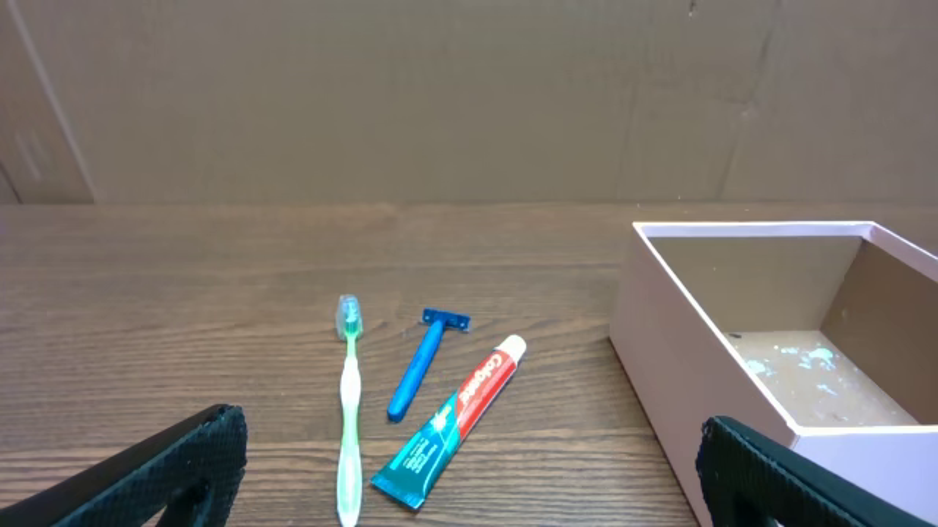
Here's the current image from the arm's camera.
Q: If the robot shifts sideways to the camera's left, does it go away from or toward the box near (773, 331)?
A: Away from
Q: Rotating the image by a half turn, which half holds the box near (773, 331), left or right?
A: Left
